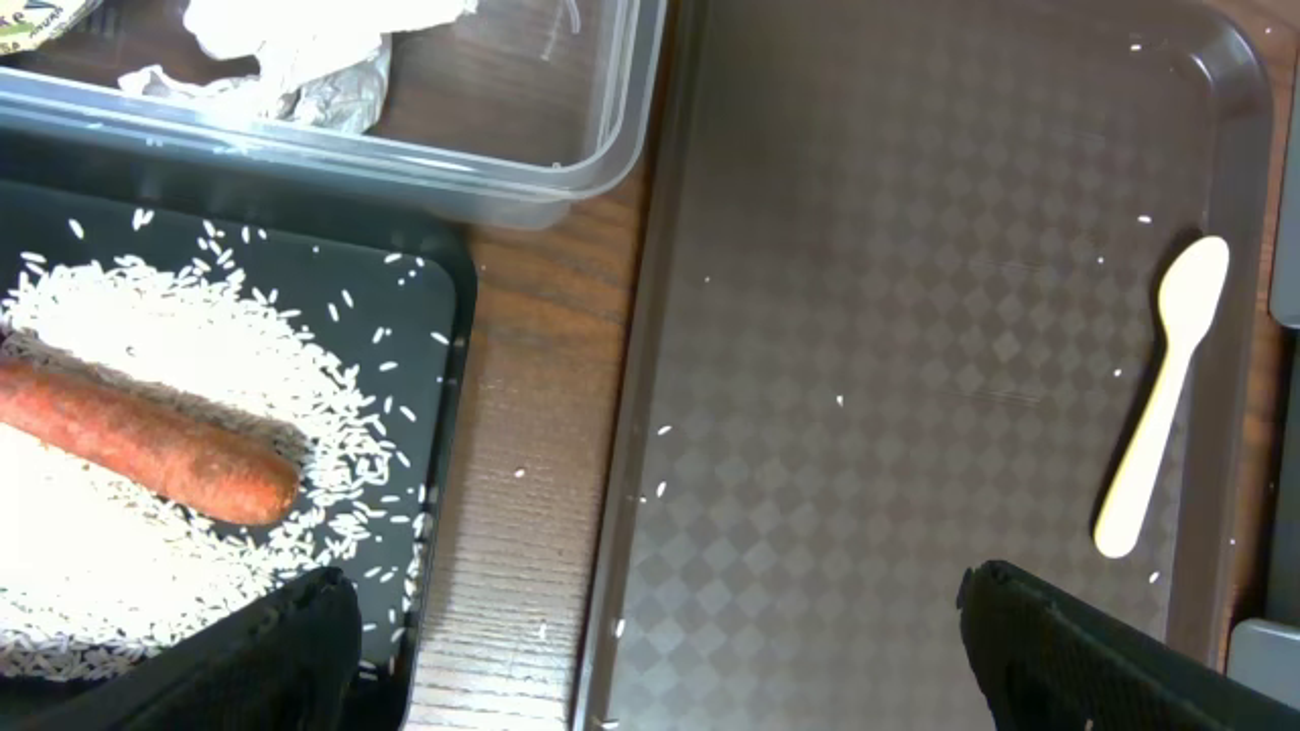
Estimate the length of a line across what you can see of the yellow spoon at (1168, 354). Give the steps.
Real size ≈ 16.1 cm
Edge pixels: (1102, 552), (1207, 238)
Apparent size = √((1207 − 1102)² + (552 − 238)²) = 331 px
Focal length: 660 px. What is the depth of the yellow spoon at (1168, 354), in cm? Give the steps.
Depth = focal length × real size ÷ apparent size = 660 × 16.1 ÷ 331 = 32.1 cm
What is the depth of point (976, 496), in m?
0.300
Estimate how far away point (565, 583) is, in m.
0.264
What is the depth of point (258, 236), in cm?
24.0
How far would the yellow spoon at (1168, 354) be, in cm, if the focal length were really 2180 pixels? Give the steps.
Depth = focal length × real size ÷ apparent size = 2180 × 16.1 ÷ 331 = 106.0 cm
